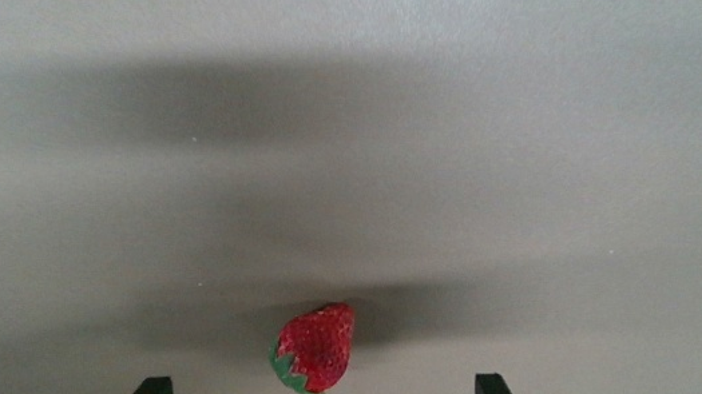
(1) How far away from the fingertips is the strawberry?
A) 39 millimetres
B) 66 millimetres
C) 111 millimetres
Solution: A
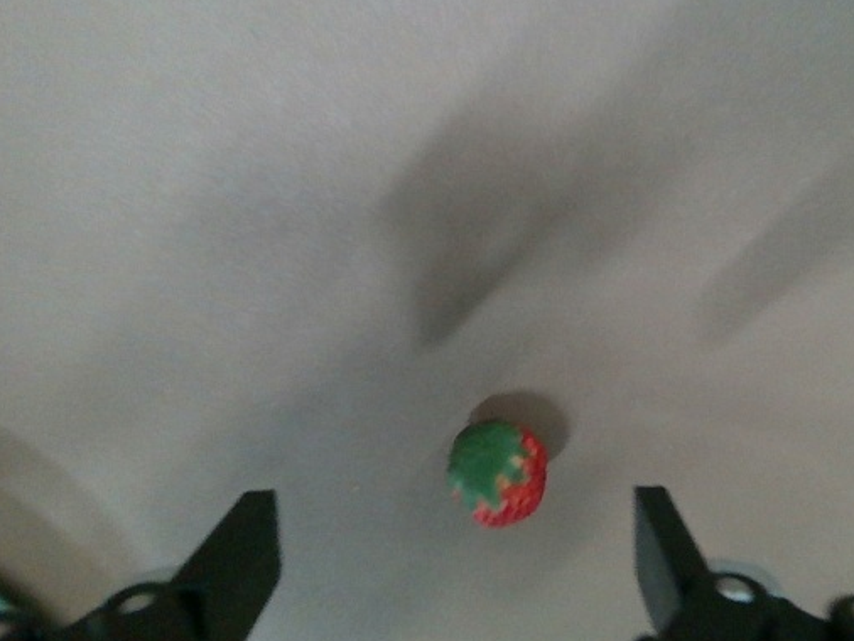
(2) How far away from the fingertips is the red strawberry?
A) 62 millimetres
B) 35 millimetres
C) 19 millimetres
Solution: B
